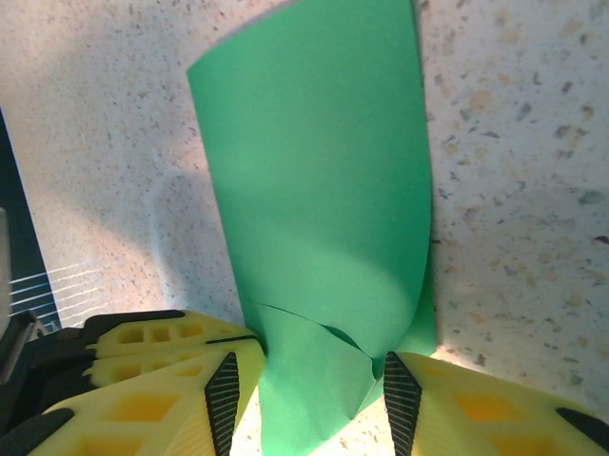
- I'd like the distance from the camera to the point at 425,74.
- Estimated at 8.5 cm.
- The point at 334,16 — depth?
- I'd estimate 9.8 cm.
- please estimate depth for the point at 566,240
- Looks like 7.3 cm.
